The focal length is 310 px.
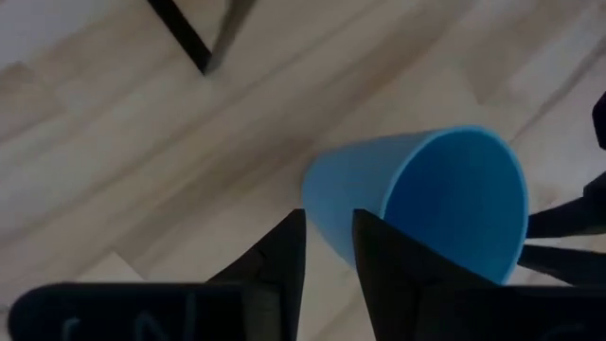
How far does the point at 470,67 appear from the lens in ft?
0.80

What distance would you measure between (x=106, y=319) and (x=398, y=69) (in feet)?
0.72

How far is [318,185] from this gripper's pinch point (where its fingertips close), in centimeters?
6.2

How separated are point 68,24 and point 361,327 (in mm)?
254

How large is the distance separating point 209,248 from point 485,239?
0.15 metres

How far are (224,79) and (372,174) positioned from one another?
0.331 feet

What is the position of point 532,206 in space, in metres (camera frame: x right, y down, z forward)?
(0.219, 0.031, 0.292)

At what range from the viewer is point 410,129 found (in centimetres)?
22.5

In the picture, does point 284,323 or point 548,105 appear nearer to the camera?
point 284,323

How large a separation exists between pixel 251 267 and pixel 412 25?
8.50 inches

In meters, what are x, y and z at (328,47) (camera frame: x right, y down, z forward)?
(0.014, -0.079, 0.193)

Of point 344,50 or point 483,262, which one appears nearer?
point 483,262

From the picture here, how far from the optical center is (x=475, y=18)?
23.9 cm

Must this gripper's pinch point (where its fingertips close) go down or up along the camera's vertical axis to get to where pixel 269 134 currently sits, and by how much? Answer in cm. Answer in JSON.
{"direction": "up", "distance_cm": 4.3}

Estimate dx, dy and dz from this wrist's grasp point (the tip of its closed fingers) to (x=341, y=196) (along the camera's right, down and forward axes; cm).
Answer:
(0.6, -0.9, 3.2)

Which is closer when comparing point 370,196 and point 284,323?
point 284,323

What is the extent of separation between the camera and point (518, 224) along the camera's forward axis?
0.14 metres

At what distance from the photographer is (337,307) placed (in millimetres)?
218

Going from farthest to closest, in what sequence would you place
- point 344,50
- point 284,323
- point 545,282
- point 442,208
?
point 545,282 → point 344,50 → point 442,208 → point 284,323

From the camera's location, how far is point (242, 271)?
0.06 metres

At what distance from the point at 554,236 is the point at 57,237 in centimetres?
25.8

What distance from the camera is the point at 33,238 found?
0.14 meters

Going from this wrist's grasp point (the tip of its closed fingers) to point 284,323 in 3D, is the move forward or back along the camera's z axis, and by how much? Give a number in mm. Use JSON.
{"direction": "back", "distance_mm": 47}

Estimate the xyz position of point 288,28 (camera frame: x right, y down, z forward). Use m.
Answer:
(-0.010, -0.086, 0.182)

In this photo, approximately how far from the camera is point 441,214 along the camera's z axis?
167mm

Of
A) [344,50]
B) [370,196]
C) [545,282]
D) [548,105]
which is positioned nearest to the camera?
[370,196]

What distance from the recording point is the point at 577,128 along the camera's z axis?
0.31 metres
